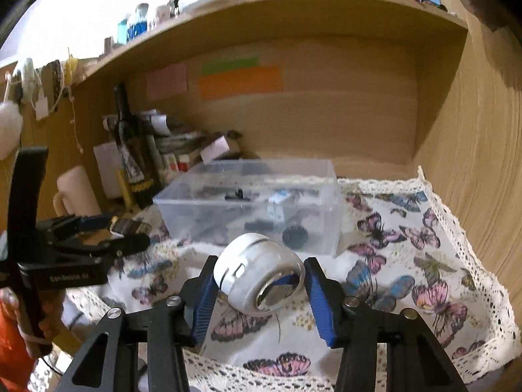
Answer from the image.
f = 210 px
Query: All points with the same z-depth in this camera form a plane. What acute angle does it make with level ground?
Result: About 62 degrees.
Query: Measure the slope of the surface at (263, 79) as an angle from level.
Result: About 90 degrees.
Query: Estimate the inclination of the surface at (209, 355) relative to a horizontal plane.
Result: About 0 degrees.
